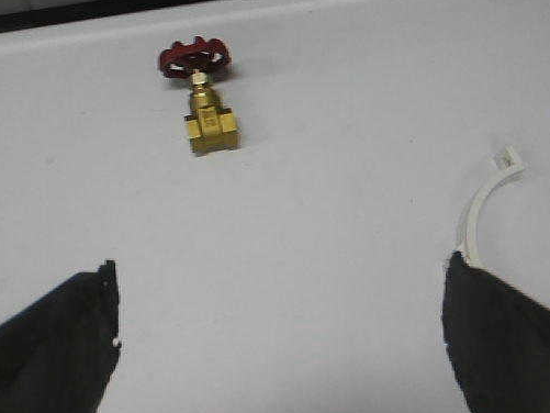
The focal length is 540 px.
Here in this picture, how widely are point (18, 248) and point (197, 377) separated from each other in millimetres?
144

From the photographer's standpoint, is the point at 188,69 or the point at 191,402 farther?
the point at 188,69

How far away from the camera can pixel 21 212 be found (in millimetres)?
365

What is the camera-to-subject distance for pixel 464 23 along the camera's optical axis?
0.43 metres

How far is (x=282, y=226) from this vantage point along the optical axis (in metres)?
0.37

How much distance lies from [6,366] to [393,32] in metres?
0.41

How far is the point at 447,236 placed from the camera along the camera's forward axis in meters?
0.37

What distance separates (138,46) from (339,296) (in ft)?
0.80

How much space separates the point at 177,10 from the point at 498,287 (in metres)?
0.39

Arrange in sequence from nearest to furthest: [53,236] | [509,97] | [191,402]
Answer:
[191,402] < [53,236] < [509,97]

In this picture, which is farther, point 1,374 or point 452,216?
point 452,216

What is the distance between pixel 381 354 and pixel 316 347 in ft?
0.13

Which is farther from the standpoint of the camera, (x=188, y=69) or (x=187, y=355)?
(x=188, y=69)

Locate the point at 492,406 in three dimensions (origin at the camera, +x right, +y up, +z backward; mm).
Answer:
(37, -34, -94)

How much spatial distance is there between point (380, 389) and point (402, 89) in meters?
0.22

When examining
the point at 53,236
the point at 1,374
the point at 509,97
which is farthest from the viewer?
the point at 509,97

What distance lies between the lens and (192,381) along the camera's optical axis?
33.1cm

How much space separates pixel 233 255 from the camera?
359 millimetres

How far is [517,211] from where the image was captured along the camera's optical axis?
1.228 feet

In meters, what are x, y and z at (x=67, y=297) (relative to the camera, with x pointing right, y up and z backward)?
(-0.036, -0.016, -0.095)

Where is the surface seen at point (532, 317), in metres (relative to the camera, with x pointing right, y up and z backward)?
(0.040, -0.017, -0.085)

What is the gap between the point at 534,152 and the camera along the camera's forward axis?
0.39 meters

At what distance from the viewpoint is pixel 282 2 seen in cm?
43.4
